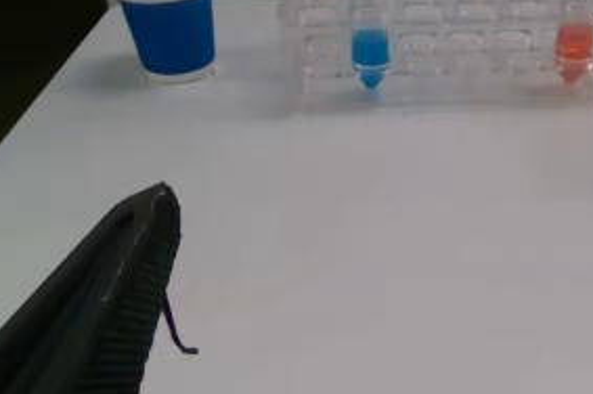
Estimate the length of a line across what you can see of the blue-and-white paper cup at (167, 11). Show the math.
Real size ≈ 6.3 cm
Edges: (124, 14), (210, 10)
Size in the image = √((210 - 124)² + (14 - 10)²) = 86 px
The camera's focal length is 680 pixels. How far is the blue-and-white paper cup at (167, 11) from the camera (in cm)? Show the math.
Depth = focal length × real size / size in the image = 680 × 6.3 / 86 = 49.8 cm
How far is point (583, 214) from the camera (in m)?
0.395
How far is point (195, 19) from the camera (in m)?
0.511
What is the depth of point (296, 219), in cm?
40.0
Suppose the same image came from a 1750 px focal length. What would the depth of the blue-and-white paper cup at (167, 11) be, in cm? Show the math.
Depth = focal length × real size / size in the image = 1750 × 6.3 / 86 = 128.2 cm
